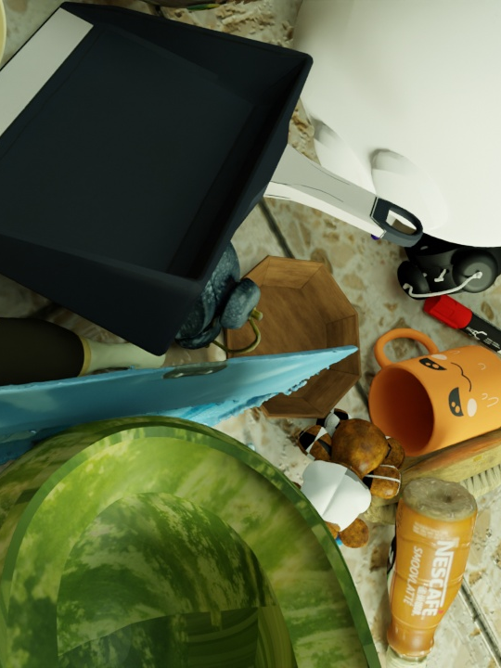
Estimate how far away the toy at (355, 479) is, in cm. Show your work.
Edge pixels: (313, 506), (400, 443)
Real span ≈ 8.1 cm
Span in the image = √((400 - 313)² + (506 - 443)²) = 107 px
Focal length ≈ 850 px
Distance = focal length · real span / span in the image = 850 · 8.1 / 107 = 64.3 cm
